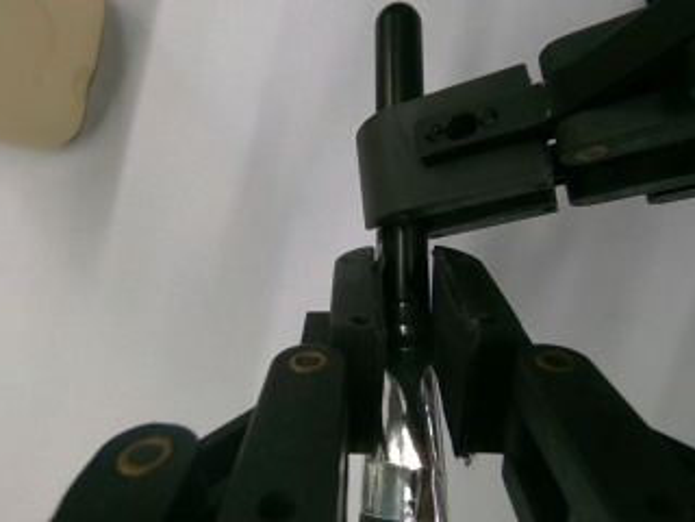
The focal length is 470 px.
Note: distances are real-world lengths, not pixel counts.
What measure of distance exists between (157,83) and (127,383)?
0.458 ft

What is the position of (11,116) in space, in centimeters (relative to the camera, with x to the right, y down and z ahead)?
(-12.4, -5.4, 17.6)

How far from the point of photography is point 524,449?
0.07m

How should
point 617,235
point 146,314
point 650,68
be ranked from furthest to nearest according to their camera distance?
point 146,314 → point 617,235 → point 650,68

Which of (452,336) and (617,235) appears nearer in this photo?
(452,336)

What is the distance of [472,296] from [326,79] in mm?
146

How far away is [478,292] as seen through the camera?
0.277 feet

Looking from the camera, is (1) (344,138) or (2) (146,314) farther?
(2) (146,314)

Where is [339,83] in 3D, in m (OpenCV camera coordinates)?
(-0.003, -0.075, 0.198)

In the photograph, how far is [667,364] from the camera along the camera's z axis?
0.618 ft

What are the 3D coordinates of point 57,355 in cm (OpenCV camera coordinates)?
(-14.0, 4.6, 23.0)

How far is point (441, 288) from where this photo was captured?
0.09m

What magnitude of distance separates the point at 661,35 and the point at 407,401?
0.07m

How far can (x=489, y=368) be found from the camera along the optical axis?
0.246 ft

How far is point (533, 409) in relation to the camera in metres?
0.07

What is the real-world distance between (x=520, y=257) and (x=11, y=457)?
26.4 cm

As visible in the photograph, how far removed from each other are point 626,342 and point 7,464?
29.9cm

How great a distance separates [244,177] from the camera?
208 mm

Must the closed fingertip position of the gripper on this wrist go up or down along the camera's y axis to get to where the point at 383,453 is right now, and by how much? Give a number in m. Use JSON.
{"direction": "down", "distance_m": 0.028}

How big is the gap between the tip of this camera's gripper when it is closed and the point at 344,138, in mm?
106

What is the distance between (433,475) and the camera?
3.33 inches

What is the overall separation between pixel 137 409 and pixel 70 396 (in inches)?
1.40

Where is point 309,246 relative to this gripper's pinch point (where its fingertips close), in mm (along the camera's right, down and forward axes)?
(-28, -14, 93)

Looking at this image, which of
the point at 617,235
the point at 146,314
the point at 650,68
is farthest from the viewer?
the point at 146,314

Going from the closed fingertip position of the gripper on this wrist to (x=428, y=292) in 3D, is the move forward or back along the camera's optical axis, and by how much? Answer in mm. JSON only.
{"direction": "back", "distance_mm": 20}

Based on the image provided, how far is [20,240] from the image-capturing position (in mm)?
228

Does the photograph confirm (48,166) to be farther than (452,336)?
Yes
